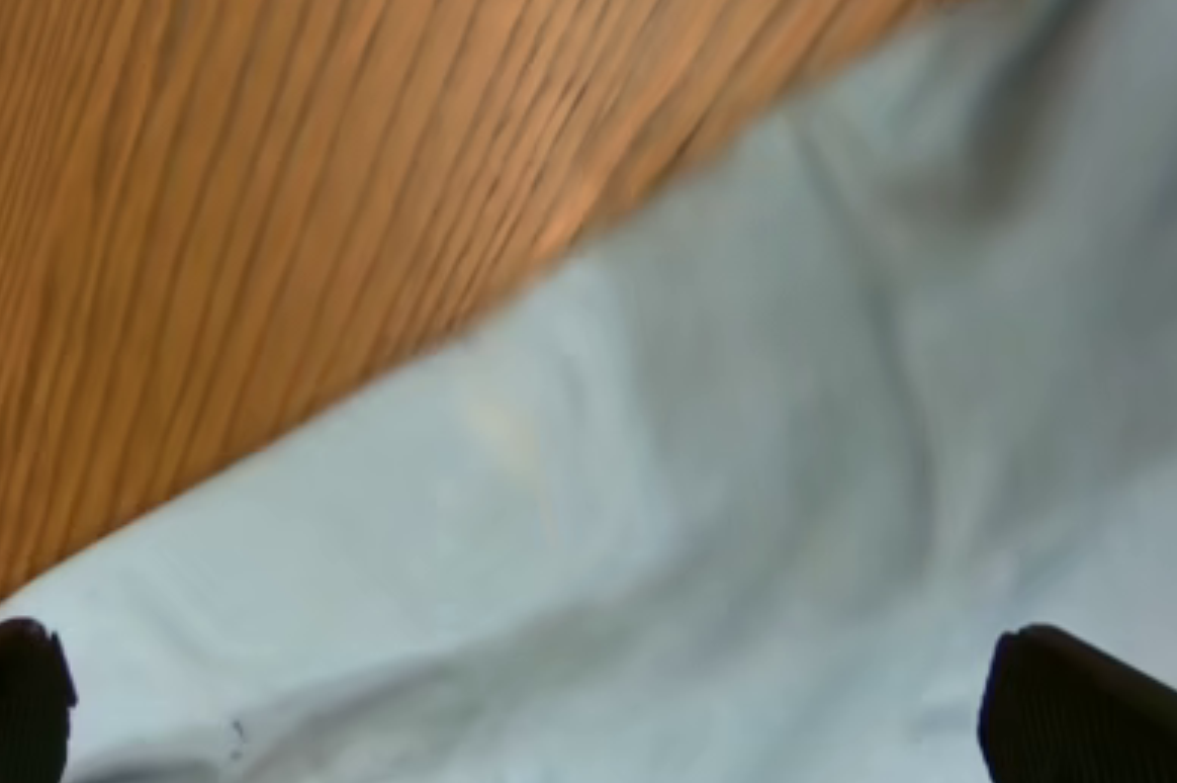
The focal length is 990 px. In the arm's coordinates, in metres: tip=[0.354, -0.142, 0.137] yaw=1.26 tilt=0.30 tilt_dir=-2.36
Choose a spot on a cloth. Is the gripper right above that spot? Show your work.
Cloth: at (577, 617)
Going straight down, the gripper lands at: (693, 293)
Gap right in the image: about -0.025 m
Gap up in the image: about -0.091 m
Image right, in the arm's axes = (cos(yaw), sin(yaw)) = (cos(1.26), sin(1.26)) = (0.306, 0.952)
Image up, in the arm's axes = (-sin(yaw), cos(yaw)) = (-0.952, 0.306)
Move = gap right * image right + gap up * image up = -0.025 * (0.306, 0.952) + (-0.091) * (-0.952, 0.306) = (0.079, -0.052) m
New position = tip + move = (0.354, -0.142) + (0.079, -0.052) = (0.433, -0.194) m
Length of the move = sqrt(0.079^2 + (-0.052)^2) = 0.095 m
Lined up (within 0.02 m)? 0.095 >= 0.02, so no
